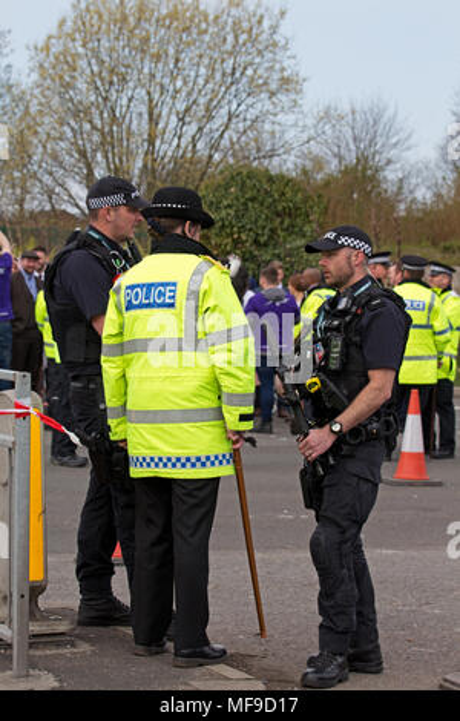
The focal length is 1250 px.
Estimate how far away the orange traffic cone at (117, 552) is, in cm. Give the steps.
Opposite edges: (117, 541), (120, 565)
Physical size ≈ 15.0 cm
Apparent size = √((120 - 117)² + (565 - 541)²) = 24 px
Distance from the camera = focal length · physical size / apparent size = 1250 · 15.0 / 24 = 781.2 cm
